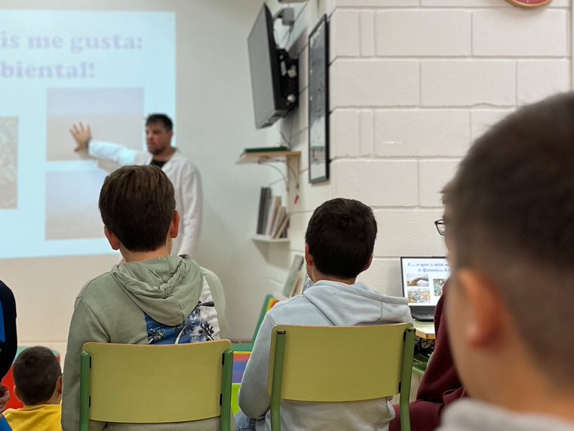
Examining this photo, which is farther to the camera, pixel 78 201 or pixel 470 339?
pixel 78 201

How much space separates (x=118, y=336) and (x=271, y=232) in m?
2.89

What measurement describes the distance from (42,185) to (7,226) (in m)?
0.36

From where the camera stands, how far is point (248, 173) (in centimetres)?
539

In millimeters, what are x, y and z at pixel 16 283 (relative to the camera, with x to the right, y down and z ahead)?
(-1821, 456, 5068)

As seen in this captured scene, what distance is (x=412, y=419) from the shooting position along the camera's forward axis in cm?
209

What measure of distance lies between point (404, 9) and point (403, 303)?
5.69ft

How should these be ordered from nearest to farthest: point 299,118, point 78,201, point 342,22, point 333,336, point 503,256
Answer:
1. point 503,256
2. point 333,336
3. point 342,22
4. point 299,118
5. point 78,201

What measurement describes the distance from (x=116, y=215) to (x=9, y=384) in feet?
5.21

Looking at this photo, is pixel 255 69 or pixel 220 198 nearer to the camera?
pixel 255 69

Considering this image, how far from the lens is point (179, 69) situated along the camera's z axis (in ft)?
17.3

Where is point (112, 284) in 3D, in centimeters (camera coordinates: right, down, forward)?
(-41, 16, 179)

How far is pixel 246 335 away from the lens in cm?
534

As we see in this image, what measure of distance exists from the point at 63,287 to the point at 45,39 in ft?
5.51

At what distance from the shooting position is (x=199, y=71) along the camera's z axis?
5.31 metres

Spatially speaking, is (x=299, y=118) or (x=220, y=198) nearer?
(x=299, y=118)

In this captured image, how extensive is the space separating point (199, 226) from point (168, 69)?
1172 millimetres

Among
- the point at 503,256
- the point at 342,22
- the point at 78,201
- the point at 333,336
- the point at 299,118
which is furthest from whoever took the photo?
the point at 78,201

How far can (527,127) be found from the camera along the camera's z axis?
23.5 inches

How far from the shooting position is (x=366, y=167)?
3.30m

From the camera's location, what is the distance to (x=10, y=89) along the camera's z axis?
5.10m

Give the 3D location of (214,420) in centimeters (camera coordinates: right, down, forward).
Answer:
(-17, 47, 175)

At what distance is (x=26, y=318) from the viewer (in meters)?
5.10
